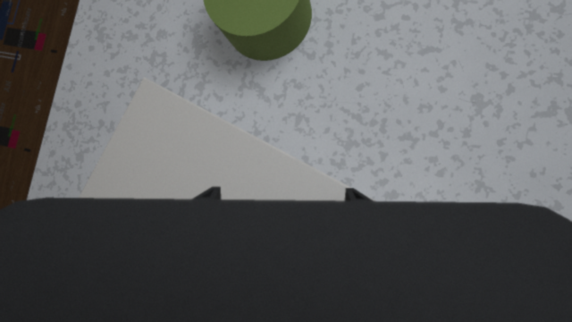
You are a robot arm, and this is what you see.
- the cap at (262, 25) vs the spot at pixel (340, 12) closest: The cap at (262, 25)
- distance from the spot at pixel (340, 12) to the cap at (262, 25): 2.0 in
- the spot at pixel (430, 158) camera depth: 7.1 in
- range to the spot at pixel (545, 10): 7.0 in
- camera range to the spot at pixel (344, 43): 7.7 in
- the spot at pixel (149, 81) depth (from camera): 6.4 in
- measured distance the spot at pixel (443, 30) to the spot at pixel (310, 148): 3.5 in
